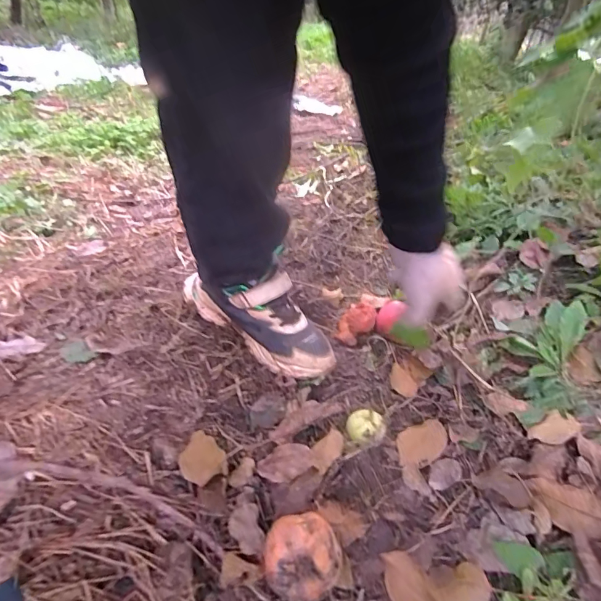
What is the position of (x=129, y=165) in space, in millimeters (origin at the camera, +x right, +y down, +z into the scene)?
(-490, -386, 1131)

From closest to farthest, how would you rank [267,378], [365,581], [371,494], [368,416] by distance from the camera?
1. [365,581]
2. [371,494]
3. [368,416]
4. [267,378]

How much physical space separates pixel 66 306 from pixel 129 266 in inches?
5.21

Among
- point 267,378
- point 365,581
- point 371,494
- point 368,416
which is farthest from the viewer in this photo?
point 267,378

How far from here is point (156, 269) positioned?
27.51 inches

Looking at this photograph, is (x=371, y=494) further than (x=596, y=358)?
No

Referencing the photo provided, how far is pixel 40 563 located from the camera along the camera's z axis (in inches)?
12.25

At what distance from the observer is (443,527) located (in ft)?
1.238

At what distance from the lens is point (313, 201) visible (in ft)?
3.254

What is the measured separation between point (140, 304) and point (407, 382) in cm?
41.4

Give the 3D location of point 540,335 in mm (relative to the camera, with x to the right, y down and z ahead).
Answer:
(310, 45, 532)

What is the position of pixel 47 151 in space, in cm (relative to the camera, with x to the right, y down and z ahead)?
(-74.9, -44.0, 116.4)

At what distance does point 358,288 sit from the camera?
0.715 metres

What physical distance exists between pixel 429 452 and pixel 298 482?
15.0 centimetres

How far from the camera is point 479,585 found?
1.024ft

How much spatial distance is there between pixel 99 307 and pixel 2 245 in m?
0.311

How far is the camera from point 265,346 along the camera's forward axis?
0.546 meters

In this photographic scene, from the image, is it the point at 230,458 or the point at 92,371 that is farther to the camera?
the point at 92,371

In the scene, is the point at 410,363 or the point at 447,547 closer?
the point at 447,547

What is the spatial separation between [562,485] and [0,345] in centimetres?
66.3

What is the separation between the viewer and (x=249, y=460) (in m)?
0.426

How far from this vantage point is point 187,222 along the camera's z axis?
0.466 meters

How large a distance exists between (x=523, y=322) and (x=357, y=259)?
0.322m
